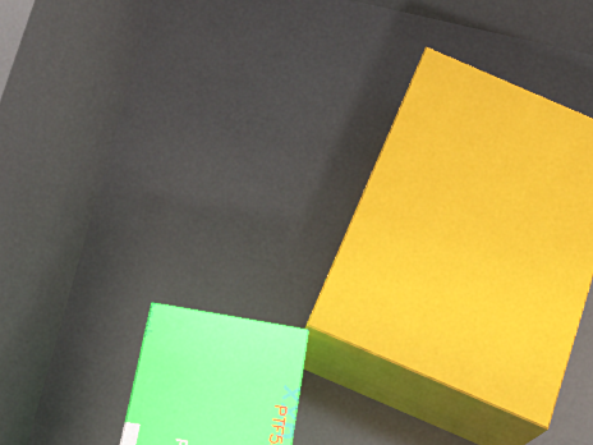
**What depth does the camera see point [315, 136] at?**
Approximately 553 millimetres.

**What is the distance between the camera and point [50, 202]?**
Approximately 405 millimetres.

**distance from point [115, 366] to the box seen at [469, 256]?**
Approximately 169 millimetres.

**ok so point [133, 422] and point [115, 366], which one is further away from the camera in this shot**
Point [115, 366].

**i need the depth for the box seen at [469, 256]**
Approximately 471 millimetres.

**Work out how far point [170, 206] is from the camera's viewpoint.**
Approximately 527 millimetres.

